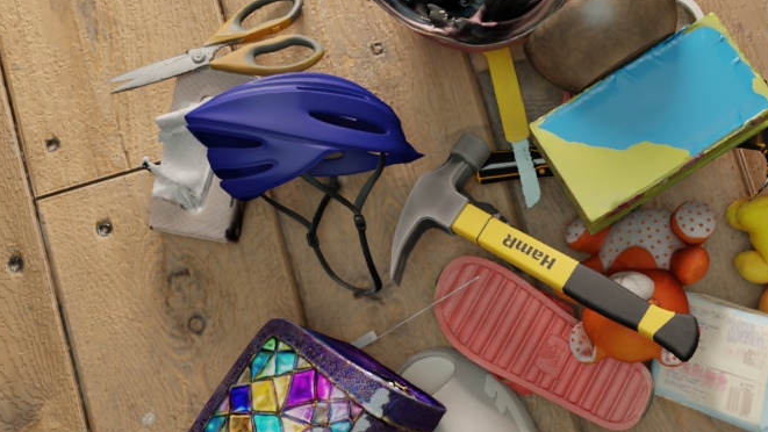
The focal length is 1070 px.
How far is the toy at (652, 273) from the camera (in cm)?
105.3
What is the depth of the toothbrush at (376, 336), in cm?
107.9
